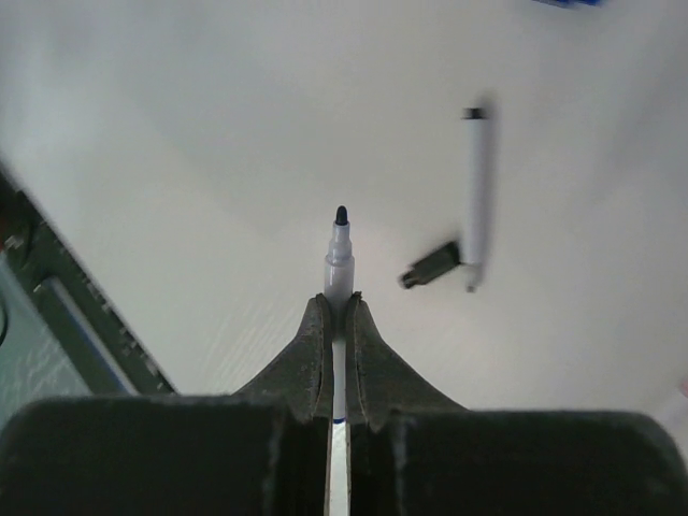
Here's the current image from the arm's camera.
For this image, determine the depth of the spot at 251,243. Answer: 0.312 meters
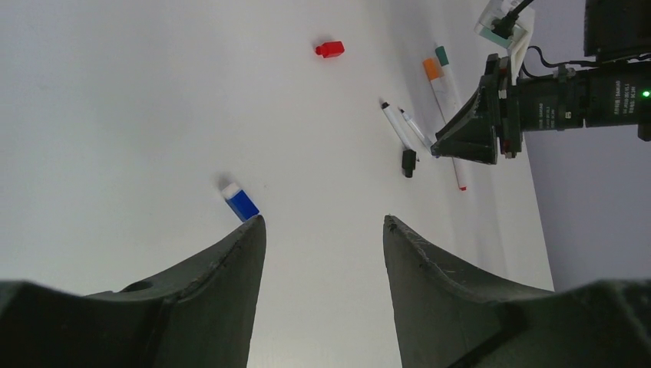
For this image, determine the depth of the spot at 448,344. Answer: 0.069 meters
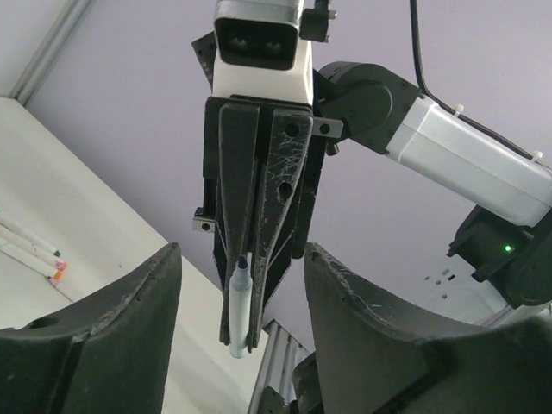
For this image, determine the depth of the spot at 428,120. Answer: 0.312 meters
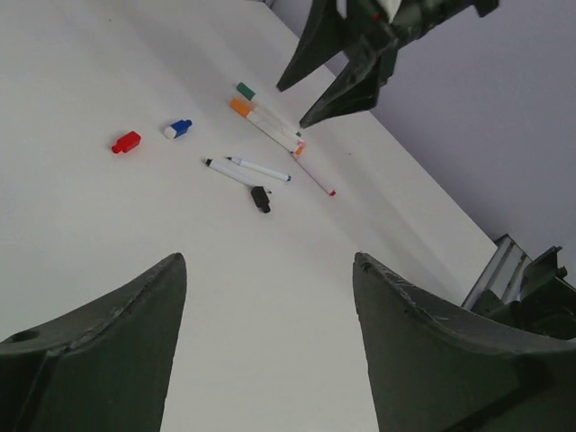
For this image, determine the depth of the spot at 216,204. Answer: 0.424 meters
